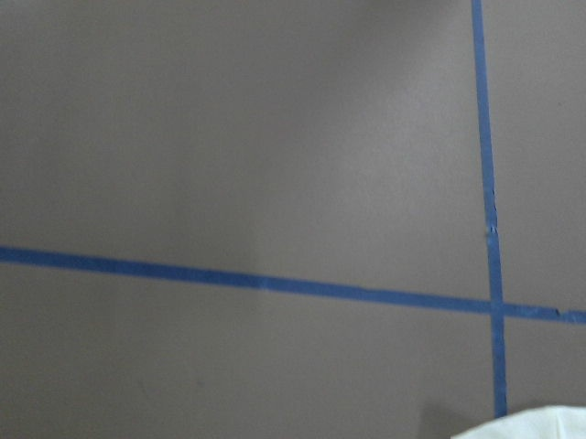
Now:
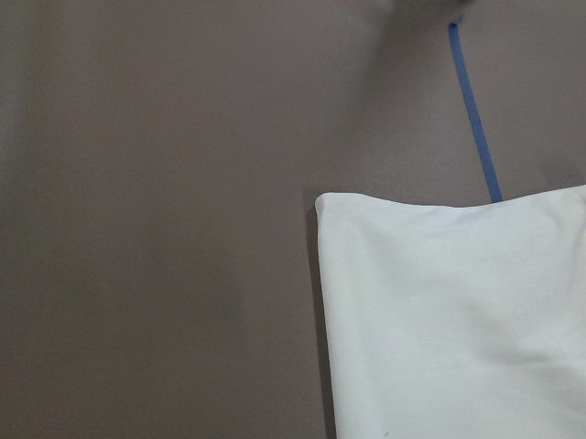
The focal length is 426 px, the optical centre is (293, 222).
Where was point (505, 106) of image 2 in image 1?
[510, 28]
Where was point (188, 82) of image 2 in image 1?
out of view
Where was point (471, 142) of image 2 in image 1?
[469, 51]
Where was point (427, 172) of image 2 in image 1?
[421, 68]
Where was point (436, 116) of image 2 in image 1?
[441, 22]
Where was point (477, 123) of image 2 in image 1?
[479, 36]
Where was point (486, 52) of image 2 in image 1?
out of view
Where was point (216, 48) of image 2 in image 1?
out of view
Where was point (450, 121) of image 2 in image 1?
[454, 29]
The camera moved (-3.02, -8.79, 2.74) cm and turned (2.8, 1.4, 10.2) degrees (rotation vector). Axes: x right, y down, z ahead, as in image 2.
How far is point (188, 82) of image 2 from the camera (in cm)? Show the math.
Match in image 1: out of view, so can't triangulate
Depth by eye: about 33.7 cm
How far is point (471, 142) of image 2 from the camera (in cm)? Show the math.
Match in image 1: (469, 51)
Lens distortion: small
Without the rotation = (469, 51) rotated by (-2.8, -1.4, -10.2) degrees = (424, 49)
Parallax in y = 49 - 142 = -93 px
Pixels from centre = 49 - 222 = -173 px
Depth = (focal length * move down - pixels from centre * move ahead) / parallax = (426 * (-8.79) - (-173) * 2.74) / (-93) = (-3744.54 - (-474.02)) / (-93) = -3270.52 / (-93) = 35.2 cm
